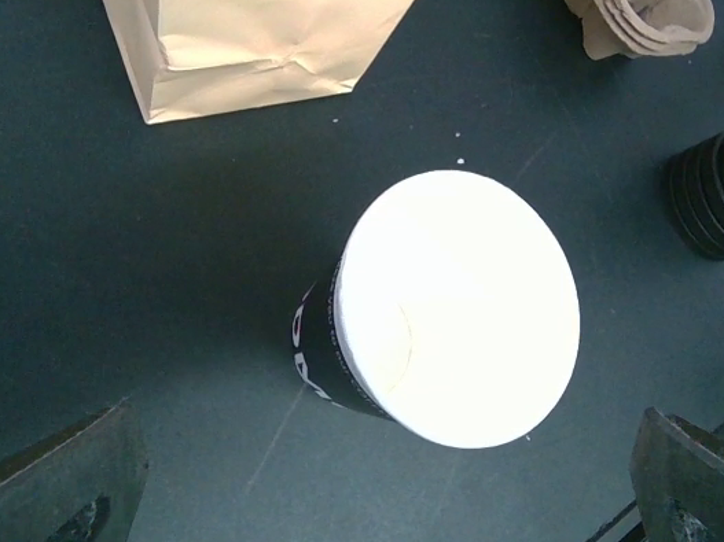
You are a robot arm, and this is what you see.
Q1. What's the distance to the point at (668, 65) from the camera position?
A) 71.2 cm
B) 42.7 cm
A1. B

Q2. The point at (390, 371) is how far from the camera?
A) 53.5 cm
B) 26.5 cm
C) 13.1 cm
D) 108.1 cm
A2. B

Q3. If I'm looking through this camera, how far away is the point at (355, 401)?
A) 19.5 cm
B) 12.5 cm
A3. A

Q4. Please tell me the depth of the point at (264, 309) as seen from the camera.
A) 25.6 cm
B) 55.8 cm
A4. A

Q5. Can you tell how far the point at (649, 146) is from the camera?
A) 25.6 cm
B) 39.1 cm
C) 91.4 cm
D) 59.8 cm
A5. B

Q6. From the viewpoint of this shot, is the point at (294, 395) under 30 cm away?
A) No
B) Yes
A6. B

